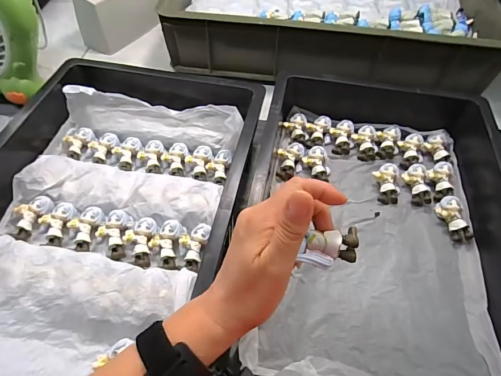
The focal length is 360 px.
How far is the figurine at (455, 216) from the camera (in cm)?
46.9
